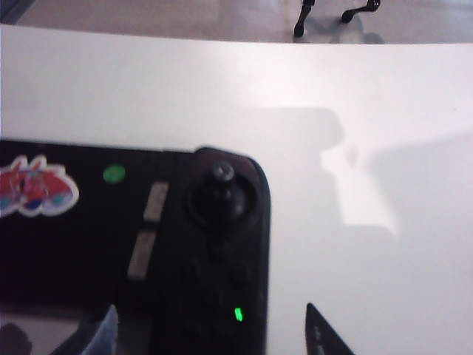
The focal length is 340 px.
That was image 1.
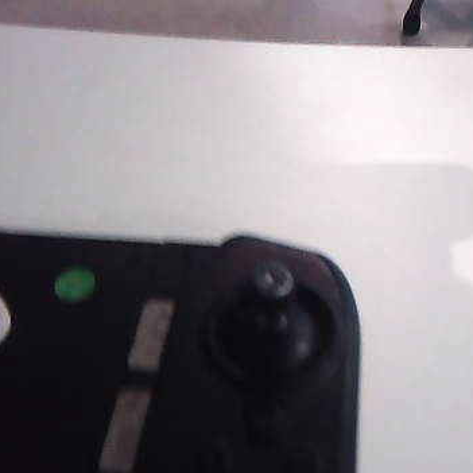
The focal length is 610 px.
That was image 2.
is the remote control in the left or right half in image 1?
left
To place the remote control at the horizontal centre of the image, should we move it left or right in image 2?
right
